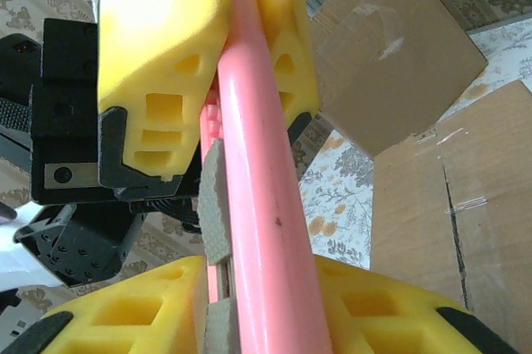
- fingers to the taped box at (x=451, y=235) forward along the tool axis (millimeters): 106
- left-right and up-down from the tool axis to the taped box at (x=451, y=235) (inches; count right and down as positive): (+5, +3)
